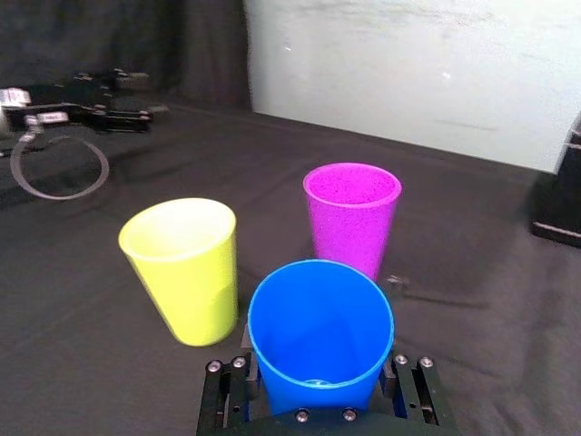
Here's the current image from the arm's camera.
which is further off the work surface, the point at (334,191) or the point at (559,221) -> The point at (334,191)
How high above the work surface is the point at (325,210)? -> About 7.5 centimetres
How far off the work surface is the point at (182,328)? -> About 2.1 centimetres
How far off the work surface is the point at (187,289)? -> About 5.9 centimetres
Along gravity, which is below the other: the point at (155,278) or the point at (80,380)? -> The point at (80,380)
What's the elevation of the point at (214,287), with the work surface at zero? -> About 5.2 centimetres
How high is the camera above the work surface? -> About 19.4 centimetres
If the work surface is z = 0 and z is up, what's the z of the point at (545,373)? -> About 0.0 centimetres
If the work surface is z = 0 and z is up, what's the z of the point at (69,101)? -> About 10.9 centimetres
